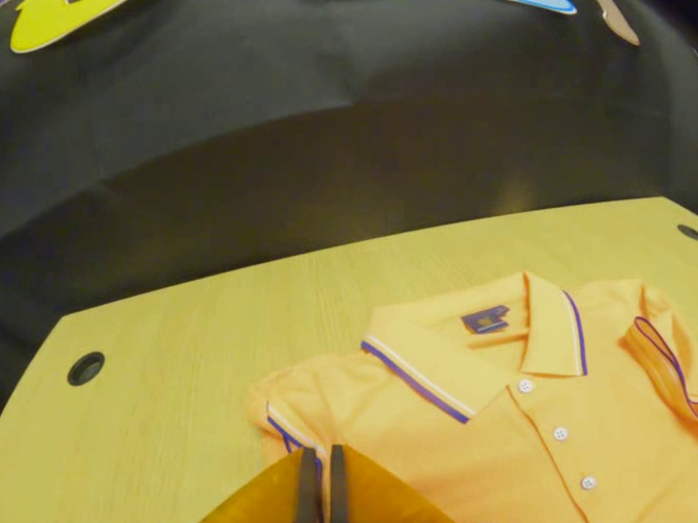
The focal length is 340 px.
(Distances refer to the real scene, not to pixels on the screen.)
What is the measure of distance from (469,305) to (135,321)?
356 mm

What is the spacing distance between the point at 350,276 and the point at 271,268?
0.101 metres

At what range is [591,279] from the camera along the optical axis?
274 millimetres

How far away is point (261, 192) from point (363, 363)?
0.260m

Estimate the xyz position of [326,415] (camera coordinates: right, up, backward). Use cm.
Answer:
(-1.2, -10.4, -17.8)

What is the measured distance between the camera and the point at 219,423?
195 mm

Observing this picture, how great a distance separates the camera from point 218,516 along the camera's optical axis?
0.067m

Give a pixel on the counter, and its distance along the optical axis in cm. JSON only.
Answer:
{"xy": [154, 423], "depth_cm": 19.7}

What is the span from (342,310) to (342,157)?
200 millimetres

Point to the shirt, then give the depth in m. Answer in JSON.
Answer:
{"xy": [541, 443], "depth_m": 0.142}

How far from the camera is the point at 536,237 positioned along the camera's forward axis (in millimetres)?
355

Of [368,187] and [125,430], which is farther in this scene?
[368,187]

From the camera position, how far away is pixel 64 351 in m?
0.295

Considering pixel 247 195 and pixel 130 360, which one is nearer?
pixel 130 360

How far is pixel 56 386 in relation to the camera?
240 mm

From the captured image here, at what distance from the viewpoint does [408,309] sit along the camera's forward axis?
25.8 centimetres

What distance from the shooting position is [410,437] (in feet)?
0.540

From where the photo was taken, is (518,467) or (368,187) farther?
(368,187)

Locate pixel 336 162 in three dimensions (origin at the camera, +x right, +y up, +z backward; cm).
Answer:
(-1.2, 13.0, -36.9)
